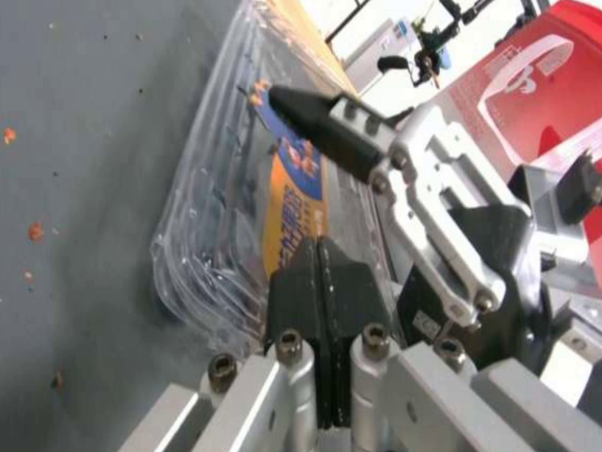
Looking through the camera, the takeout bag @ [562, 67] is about 369 millimetres away.
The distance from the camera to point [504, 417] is 71 millimetres.
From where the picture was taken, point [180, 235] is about 139 millimetres away.
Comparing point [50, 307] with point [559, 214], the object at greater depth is point [559, 214].
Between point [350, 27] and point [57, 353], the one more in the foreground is point [57, 353].
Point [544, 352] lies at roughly 123 millimetres from the camera.
